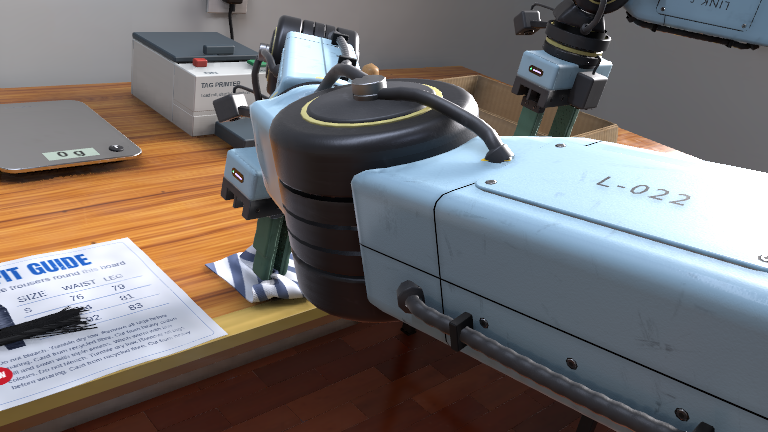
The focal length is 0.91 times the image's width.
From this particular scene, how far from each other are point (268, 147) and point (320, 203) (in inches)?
3.85

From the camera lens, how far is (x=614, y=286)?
0.199 meters

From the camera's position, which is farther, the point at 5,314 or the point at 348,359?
the point at 348,359

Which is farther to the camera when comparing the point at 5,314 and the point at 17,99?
the point at 17,99

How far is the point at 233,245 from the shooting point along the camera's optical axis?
2.469 feet

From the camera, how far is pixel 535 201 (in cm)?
22.9

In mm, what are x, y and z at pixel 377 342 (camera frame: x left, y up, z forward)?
(18, -347, 1925)

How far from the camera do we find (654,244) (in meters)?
0.198

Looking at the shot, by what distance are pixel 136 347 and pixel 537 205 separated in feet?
1.447

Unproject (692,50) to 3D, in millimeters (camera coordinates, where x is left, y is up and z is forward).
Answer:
(-824, 442, 1876)

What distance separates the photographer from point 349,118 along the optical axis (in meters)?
0.290

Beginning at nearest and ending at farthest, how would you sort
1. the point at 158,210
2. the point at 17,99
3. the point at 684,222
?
the point at 684,222, the point at 158,210, the point at 17,99

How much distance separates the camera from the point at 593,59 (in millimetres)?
746

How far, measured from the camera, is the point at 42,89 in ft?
3.568

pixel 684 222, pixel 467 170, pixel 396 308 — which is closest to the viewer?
pixel 684 222

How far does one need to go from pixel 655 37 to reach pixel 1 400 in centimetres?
187.7

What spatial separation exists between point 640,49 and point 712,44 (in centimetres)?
19.9

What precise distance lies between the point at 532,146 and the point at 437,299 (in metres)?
0.071

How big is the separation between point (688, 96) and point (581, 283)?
6.215 ft

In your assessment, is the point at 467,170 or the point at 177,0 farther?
the point at 177,0

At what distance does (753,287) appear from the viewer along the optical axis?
17.4cm

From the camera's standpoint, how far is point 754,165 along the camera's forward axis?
71.36 inches

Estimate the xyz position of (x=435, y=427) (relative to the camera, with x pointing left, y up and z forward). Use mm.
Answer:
(-122, -499, 1658)
